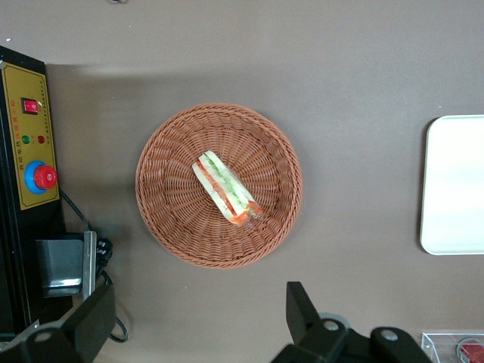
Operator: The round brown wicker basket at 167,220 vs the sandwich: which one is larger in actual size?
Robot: round brown wicker basket
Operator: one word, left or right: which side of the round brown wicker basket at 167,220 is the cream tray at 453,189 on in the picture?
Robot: right
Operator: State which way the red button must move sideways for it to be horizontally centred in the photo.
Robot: right
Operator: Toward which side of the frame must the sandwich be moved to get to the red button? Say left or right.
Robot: left
